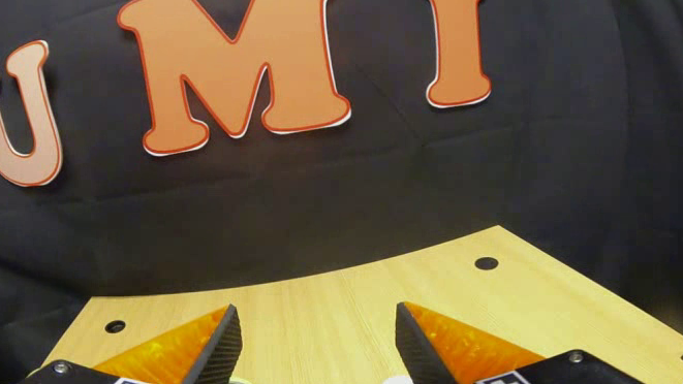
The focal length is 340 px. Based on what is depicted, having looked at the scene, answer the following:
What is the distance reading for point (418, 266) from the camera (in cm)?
71.2

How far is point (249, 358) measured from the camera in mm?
487

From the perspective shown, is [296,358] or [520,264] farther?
[520,264]

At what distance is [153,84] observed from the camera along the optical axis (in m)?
0.43

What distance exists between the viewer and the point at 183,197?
54.0 cm

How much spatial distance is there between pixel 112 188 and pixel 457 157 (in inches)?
26.61

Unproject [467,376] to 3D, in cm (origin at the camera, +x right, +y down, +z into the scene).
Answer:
(4.1, 6.7, 8.5)

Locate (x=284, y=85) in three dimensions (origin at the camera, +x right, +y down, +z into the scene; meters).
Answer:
(-0.088, -0.191, 0.492)

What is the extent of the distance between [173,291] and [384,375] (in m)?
0.49

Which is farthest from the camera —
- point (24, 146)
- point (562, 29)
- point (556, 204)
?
point (556, 204)

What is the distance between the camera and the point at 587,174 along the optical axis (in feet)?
2.33

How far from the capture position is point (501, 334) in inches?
18.41

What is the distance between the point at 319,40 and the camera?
0.47m

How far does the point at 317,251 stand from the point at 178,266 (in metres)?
0.29

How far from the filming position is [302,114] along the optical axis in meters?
0.52

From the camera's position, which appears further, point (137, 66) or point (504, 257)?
point (504, 257)

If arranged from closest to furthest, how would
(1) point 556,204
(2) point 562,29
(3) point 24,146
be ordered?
(3) point 24,146 → (2) point 562,29 → (1) point 556,204

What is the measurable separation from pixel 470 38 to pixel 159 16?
0.56 m

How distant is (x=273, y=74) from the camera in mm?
478

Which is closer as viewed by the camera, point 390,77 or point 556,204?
point 390,77

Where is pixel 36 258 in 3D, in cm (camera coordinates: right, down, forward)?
(-66.4, 19.4, 48.8)

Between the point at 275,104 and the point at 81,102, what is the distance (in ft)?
1.11

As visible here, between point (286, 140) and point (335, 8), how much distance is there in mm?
265
